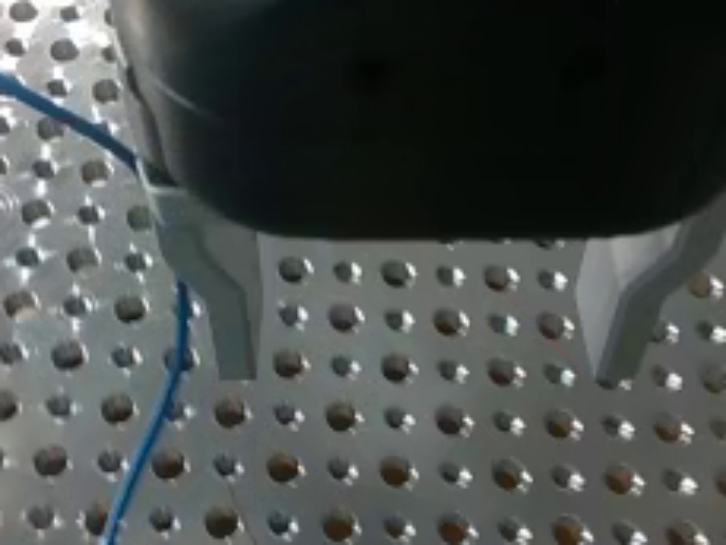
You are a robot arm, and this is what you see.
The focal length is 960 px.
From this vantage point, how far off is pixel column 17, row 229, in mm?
261 millimetres
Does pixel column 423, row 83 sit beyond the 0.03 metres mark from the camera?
yes
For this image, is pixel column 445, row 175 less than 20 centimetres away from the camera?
yes
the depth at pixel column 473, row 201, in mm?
89 millimetres
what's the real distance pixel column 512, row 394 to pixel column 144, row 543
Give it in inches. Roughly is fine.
4 inches
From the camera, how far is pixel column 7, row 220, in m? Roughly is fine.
0.26 metres
